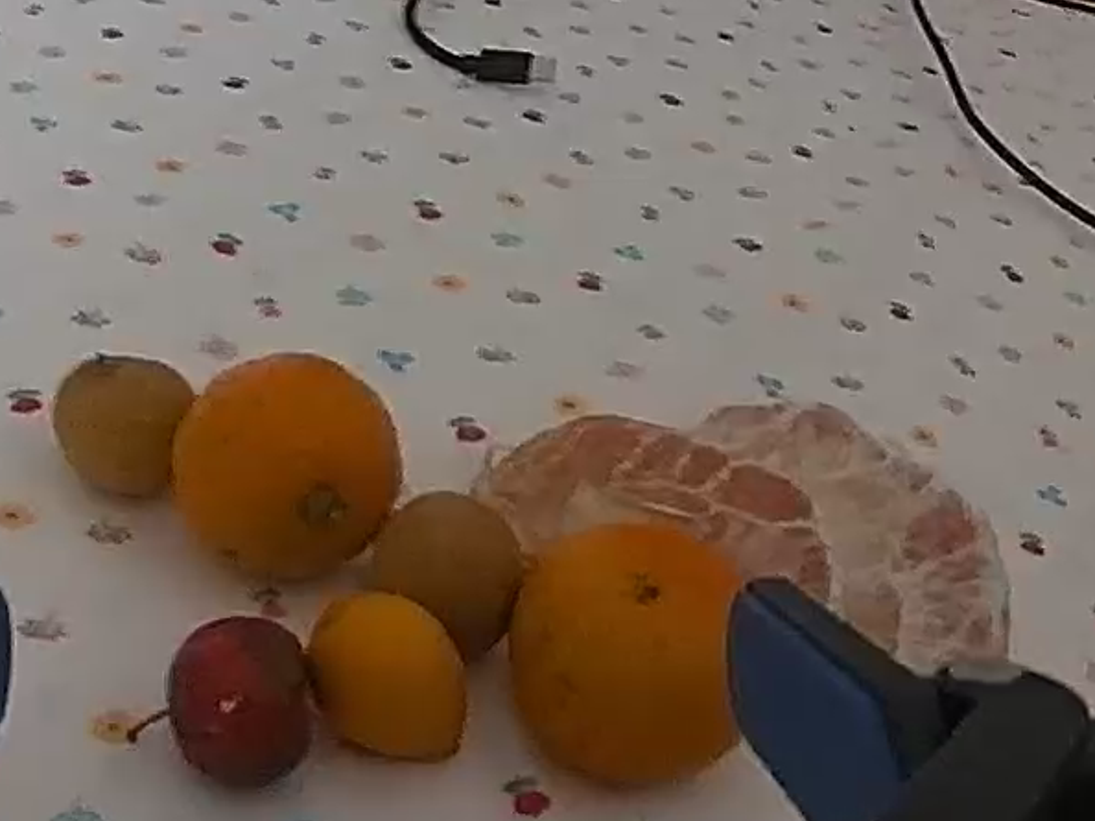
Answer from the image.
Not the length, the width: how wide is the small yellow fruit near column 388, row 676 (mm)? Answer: approx. 24 millimetres
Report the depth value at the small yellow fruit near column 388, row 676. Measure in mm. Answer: approx. 205 millimetres
